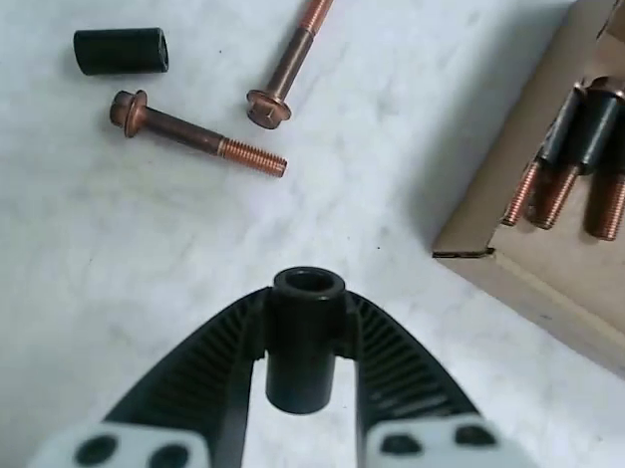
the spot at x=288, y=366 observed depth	12.3 centimeters
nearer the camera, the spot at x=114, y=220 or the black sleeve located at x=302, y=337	the black sleeve located at x=302, y=337
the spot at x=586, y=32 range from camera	18.6 centimeters
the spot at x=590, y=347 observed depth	18.4 centimeters
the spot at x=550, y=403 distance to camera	20.5 centimeters
